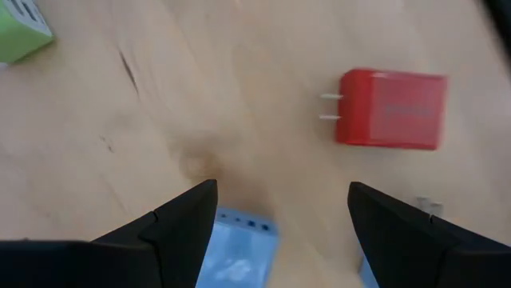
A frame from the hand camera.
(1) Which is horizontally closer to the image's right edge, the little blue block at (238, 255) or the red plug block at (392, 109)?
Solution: the red plug block
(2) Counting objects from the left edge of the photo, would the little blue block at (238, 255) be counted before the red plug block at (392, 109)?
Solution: yes
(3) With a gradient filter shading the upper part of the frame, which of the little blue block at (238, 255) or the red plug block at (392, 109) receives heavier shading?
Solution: the red plug block
